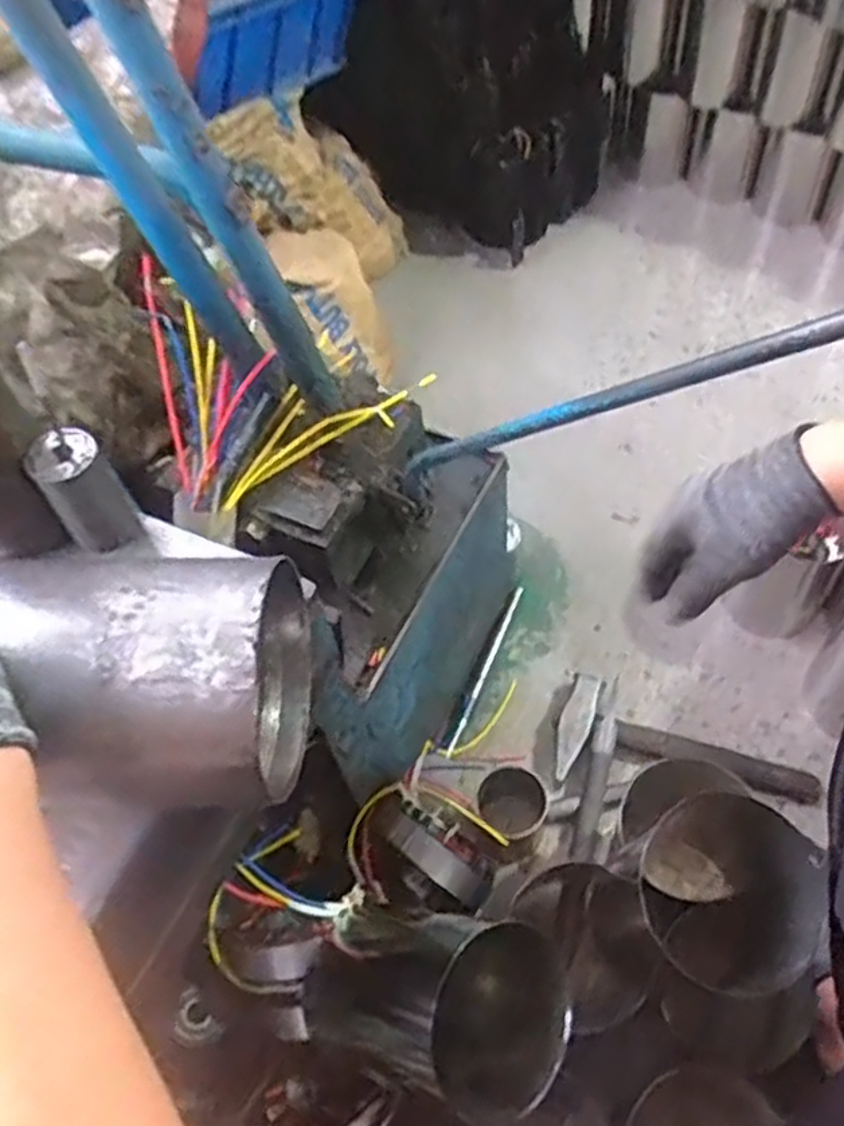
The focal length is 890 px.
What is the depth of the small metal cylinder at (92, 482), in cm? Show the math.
Edge pixels: (46, 432), (119, 548)
Real size ~ 8.1 cm
Apparent size = sqrt((119 - 46)**2 + (548 - 432)**2) = 137 px
Distance from the camera = focal length * real size / apparent size = 890 * 8.1 / 137 = 52.6 cm
